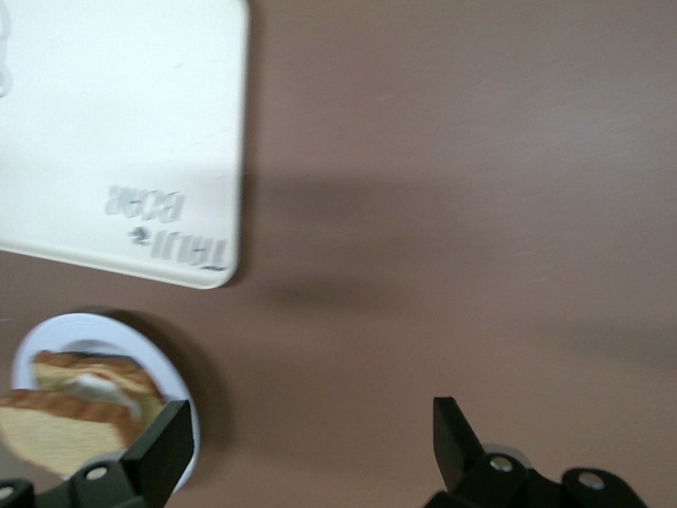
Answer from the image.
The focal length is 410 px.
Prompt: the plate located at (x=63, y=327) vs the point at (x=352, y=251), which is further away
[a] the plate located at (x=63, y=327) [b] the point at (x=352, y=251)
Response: a

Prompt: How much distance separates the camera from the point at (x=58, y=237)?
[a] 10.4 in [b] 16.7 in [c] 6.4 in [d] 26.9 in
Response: b

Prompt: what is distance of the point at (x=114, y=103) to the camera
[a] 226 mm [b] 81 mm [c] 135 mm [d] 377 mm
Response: d

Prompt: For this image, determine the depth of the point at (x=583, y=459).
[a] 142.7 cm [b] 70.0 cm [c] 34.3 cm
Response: c

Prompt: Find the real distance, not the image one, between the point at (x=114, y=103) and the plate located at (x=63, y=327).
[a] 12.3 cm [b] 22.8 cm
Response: b

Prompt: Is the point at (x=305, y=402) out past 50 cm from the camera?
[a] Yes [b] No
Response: b

